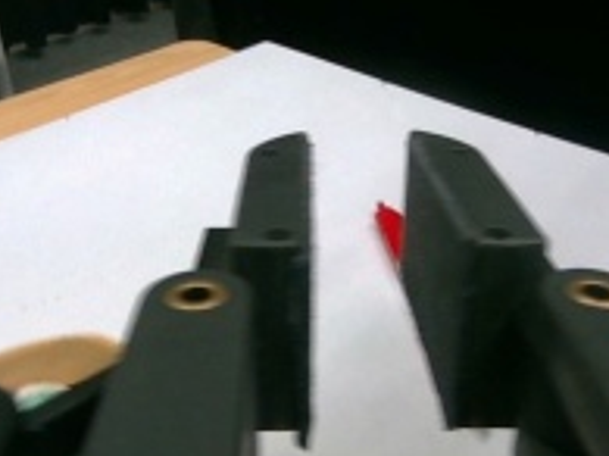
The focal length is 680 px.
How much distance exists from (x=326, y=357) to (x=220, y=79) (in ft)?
0.96

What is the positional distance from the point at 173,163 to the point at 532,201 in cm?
21.1

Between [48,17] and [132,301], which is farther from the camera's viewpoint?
[48,17]

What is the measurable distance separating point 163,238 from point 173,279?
0.907ft

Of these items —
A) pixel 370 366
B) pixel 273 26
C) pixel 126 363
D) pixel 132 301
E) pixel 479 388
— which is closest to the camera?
pixel 126 363

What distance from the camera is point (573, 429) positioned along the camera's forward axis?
71 millimetres

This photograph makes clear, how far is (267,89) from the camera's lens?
1.646ft

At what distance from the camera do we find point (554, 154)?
16.69 inches

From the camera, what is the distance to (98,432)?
0.06m

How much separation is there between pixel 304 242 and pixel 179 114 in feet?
1.32

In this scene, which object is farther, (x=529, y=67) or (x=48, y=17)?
(x=48, y=17)

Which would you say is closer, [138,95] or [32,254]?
[32,254]

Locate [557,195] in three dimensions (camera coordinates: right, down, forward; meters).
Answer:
(0.144, -0.019, 0.385)

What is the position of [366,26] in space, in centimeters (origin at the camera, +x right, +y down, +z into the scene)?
(10.7, -34.5, 115.6)

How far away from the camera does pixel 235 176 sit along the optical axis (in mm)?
402

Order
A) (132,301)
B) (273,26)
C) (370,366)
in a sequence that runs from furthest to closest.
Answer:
1. (273,26)
2. (132,301)
3. (370,366)

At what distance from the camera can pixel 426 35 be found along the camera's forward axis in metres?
1.05

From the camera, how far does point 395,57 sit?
1.12 meters

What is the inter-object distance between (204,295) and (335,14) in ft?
3.97

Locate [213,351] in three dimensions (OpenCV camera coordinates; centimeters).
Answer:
(-0.9, 1.2, 6.8)

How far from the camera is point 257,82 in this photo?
51.2cm

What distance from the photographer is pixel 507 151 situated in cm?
42.7
